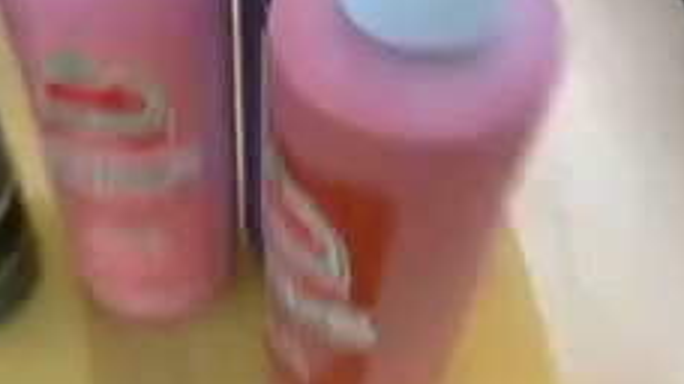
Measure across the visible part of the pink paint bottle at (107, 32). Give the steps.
Actual size ≈ 4.4 cm
Opposite edges: (9, 34), (228, 30)
Size in pixels = sqrt((228 - 9)^2 + (34 - 30)^2) = 219 px
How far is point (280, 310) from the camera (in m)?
0.222
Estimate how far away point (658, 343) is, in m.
0.282
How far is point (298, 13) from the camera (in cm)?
15.9
